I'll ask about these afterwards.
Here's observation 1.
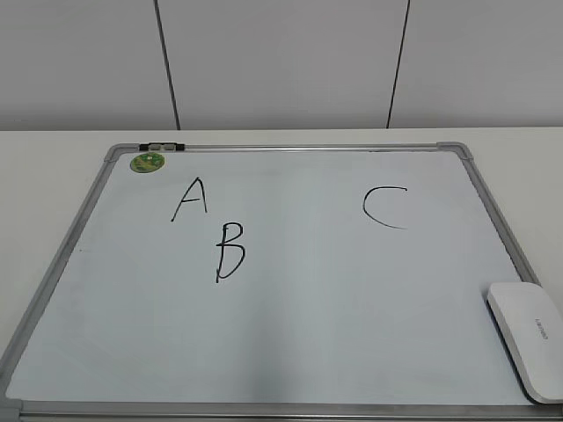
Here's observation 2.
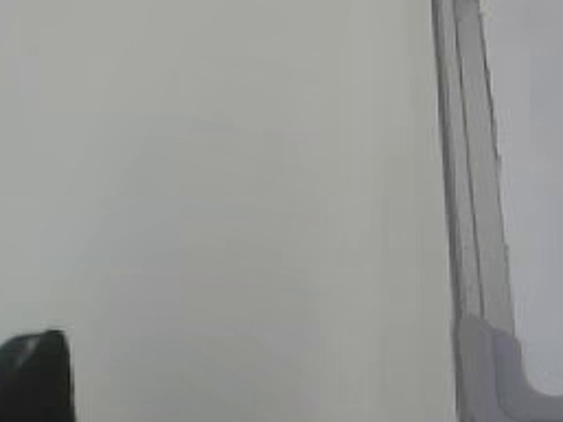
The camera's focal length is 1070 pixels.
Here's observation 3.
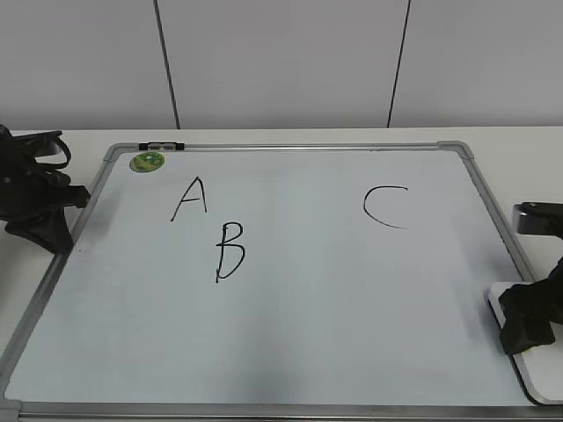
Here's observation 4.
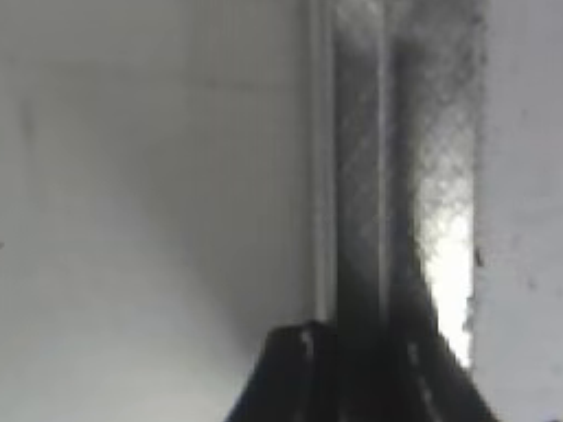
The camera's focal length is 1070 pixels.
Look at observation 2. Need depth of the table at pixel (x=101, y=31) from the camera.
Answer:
467 millimetres
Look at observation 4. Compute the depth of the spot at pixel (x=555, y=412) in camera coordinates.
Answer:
132 millimetres
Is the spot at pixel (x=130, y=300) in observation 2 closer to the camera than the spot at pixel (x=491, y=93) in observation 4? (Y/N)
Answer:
N
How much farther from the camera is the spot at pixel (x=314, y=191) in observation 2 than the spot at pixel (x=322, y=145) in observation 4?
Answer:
296 millimetres
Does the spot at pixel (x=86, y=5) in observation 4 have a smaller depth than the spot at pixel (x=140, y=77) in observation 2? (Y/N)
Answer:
Y
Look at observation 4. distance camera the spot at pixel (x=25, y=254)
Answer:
120 millimetres
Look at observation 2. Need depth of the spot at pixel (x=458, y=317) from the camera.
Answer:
375 millimetres
